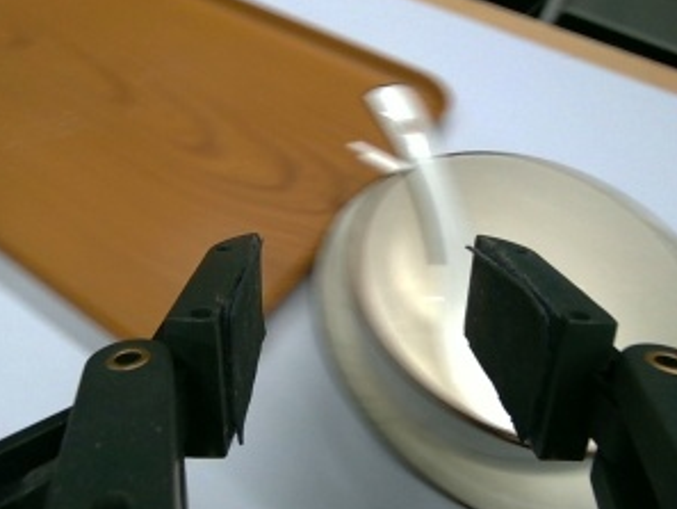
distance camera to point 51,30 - 34.4cm
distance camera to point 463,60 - 39.2cm
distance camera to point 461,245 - 19.2cm
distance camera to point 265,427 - 19.2cm
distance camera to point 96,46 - 33.8cm
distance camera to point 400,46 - 39.3cm
